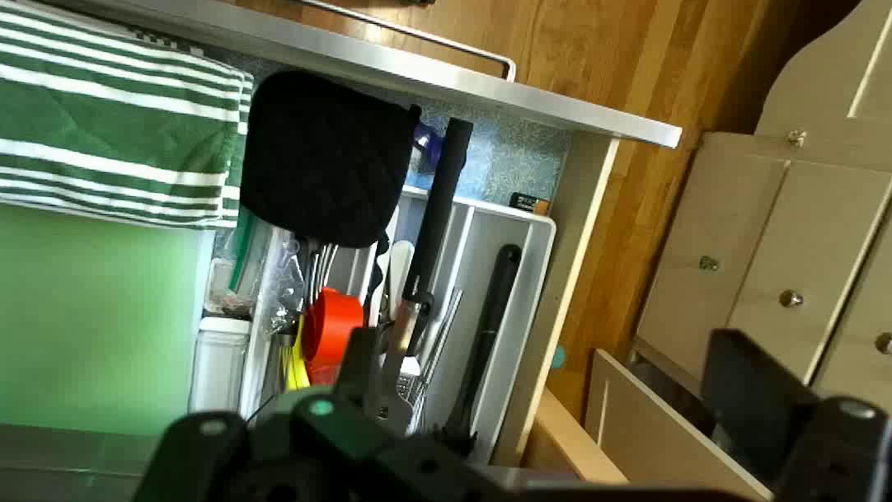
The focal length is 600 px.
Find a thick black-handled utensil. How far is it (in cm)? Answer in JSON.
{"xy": [441, 203], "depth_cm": 72.2}
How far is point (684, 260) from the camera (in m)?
1.258
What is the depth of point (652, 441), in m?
1.049
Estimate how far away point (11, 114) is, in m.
0.537
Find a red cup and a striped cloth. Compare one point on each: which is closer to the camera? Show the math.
Red cup: at (335, 322), depth ≈ 69.2 cm
Striped cloth: at (67, 117), depth ≈ 55.0 cm
Comparison: 55.0 < 69.2
Closer: striped cloth
